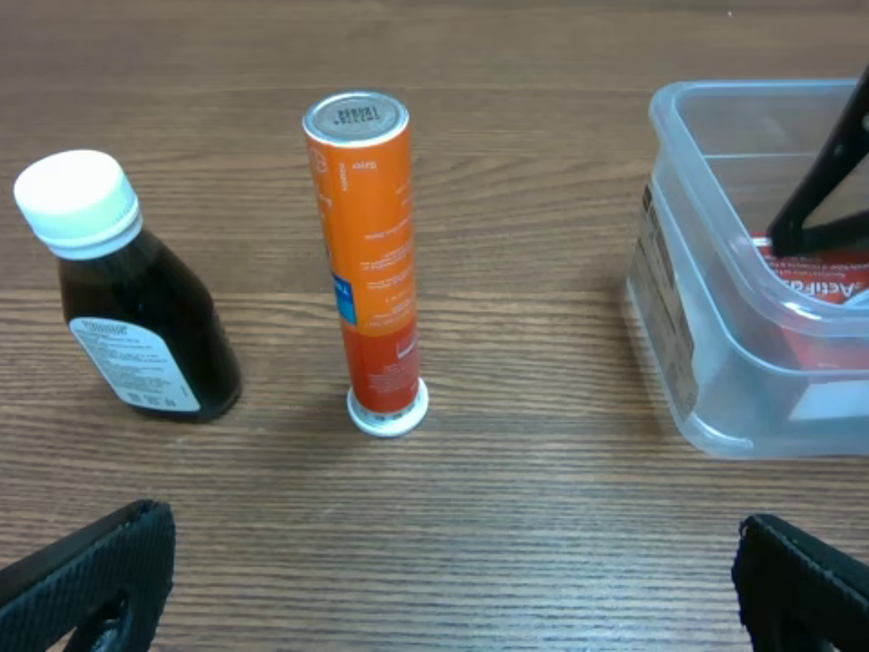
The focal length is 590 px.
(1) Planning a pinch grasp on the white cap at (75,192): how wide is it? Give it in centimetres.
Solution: About 3.0 centimetres across.
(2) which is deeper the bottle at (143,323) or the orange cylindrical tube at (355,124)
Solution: The bottle is farther.
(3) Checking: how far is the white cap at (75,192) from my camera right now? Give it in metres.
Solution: Roughly 0.169 metres.
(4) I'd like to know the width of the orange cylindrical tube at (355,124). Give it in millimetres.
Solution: Maybe 26 millimetres.
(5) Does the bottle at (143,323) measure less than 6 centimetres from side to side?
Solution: yep
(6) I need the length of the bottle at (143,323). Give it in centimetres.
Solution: 11.2 centimetres end to end.
